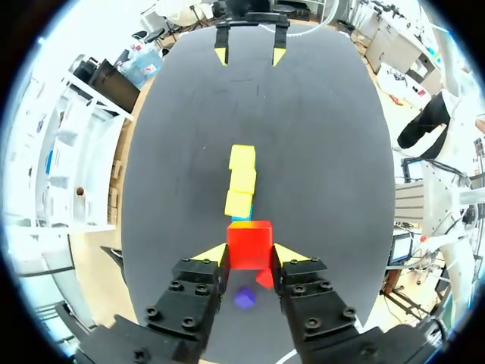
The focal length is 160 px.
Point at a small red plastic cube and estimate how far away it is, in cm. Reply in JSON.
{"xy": [250, 238], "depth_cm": 10.3}
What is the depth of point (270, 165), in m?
0.297
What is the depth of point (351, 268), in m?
0.254
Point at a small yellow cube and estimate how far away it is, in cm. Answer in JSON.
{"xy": [243, 178], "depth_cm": 20.8}
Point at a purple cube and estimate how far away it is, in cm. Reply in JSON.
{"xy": [245, 299], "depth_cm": 24.2}
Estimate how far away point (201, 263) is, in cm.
8.1
